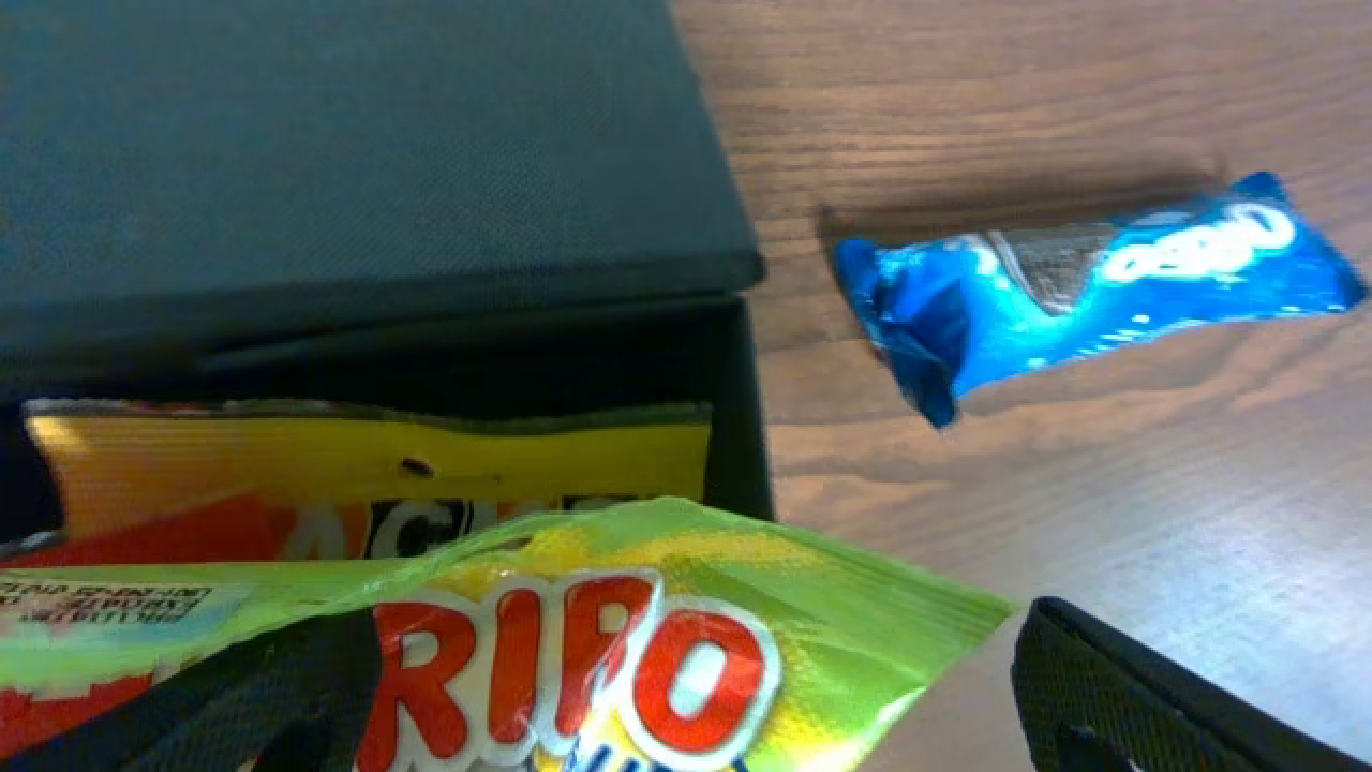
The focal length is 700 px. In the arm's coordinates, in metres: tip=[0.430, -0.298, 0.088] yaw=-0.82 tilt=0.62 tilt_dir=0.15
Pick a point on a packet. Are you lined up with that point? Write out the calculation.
Packet: pixel (997, 303)
Going straight down, the gripper lands at: (684, 633)
Error right in the picture ≈ 0.106 m
Error up in the picture ≈ 0.060 m
Picture right, in the arm's axes = (cos(yaw), sin(yaw)) = (cos(-0.82), sin(-0.82)) = (0.682, -0.731)
Picture up, in the arm's axes = (-sin(yaw), cos(yaw)) = (0.731, 0.682)
Move = error right × picture right + error up × picture up = 0.106 × (0.682, -0.731) + 0.060 × (0.731, 0.682) = (0.116, -0.037) m
Goal = tip + move = (0.430, -0.298) + (0.116, -0.037) = (0.546, -0.335) m
Length of the move = √(0.116² + (-0.037)²) = 0.122 m
Lined up (within 0.02 m)? 0.122 ≥ 0.02, so no
